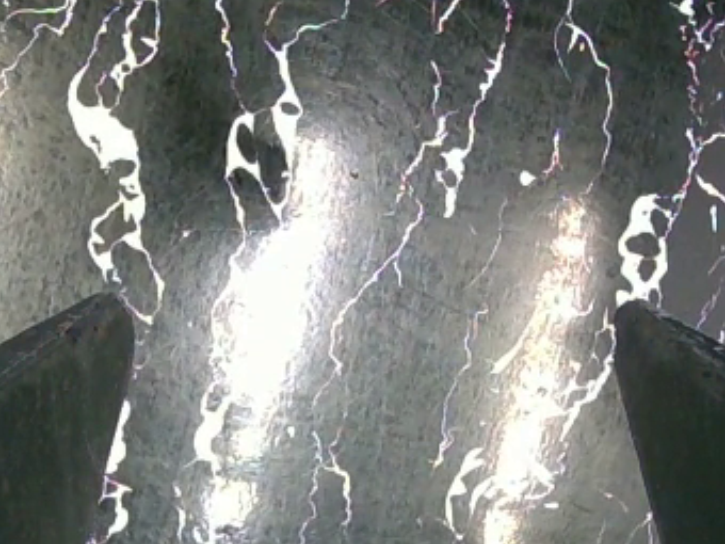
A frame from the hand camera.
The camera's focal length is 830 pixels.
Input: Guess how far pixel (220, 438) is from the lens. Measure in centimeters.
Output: about 31.5 centimeters
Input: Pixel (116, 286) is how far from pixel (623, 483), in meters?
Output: about 0.230 meters
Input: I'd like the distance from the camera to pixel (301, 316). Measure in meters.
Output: about 0.313 meters
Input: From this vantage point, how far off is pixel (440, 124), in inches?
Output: about 12.2 inches
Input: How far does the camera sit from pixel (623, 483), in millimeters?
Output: about 367 millimeters
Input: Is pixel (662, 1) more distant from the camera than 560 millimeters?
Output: nope
